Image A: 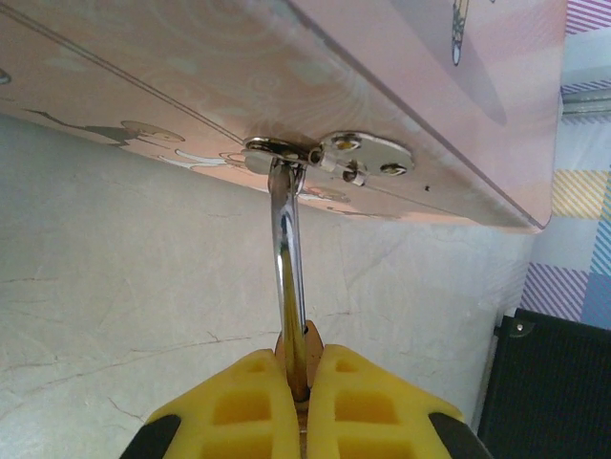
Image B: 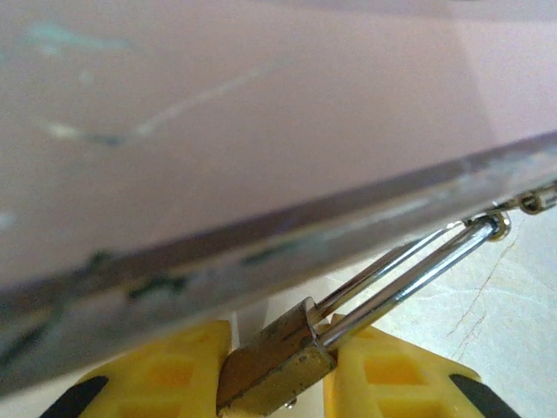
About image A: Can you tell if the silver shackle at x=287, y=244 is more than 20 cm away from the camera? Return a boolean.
False
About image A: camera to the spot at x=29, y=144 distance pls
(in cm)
10 cm.
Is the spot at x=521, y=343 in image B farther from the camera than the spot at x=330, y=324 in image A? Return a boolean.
False
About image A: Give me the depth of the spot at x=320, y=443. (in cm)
5 cm.
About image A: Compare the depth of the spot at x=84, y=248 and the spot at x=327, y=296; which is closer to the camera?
The spot at x=84, y=248.
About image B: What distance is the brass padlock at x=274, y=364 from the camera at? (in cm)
7 cm.
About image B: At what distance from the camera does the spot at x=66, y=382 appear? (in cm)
9 cm.
